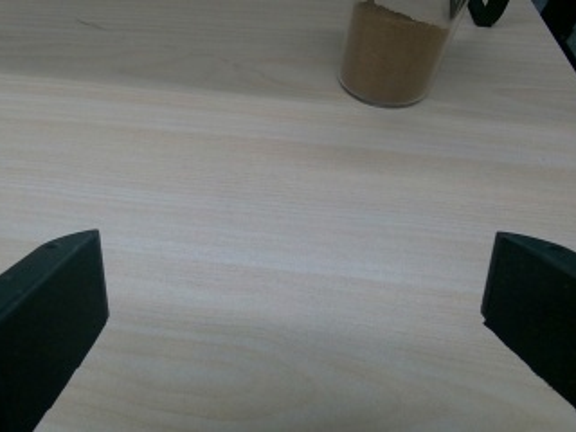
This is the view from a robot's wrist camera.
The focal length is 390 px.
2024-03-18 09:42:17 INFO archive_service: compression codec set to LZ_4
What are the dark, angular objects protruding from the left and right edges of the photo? Gripper jaws
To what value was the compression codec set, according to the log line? The compression codec was set to LZ_4.
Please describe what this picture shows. The picture shows a clear container of brown powder on a light wood-grain surface, with two dark gripper jaws at the left and right edges.
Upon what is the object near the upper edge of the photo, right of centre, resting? It is resting on a pale surface with a wood-grain pattern.
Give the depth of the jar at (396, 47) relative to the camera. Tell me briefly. 8.8 inches or so.
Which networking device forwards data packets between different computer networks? A router
